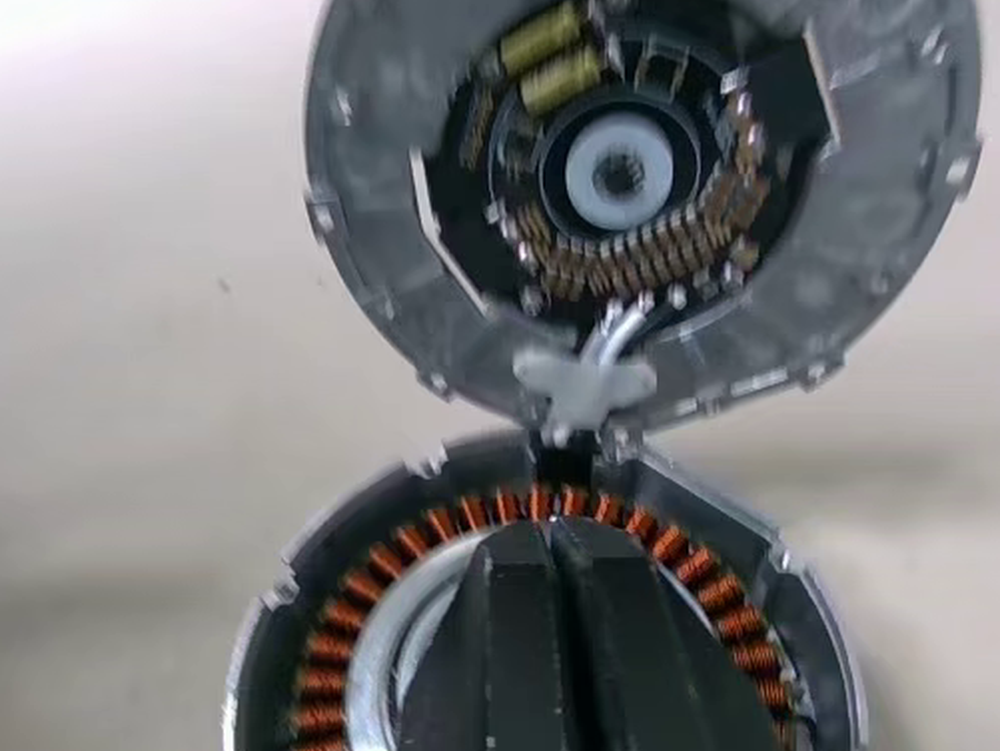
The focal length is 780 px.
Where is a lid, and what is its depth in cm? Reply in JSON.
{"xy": [631, 206], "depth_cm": 11.3}
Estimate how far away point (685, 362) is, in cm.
12.0
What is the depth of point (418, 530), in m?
0.12
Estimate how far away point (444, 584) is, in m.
0.12
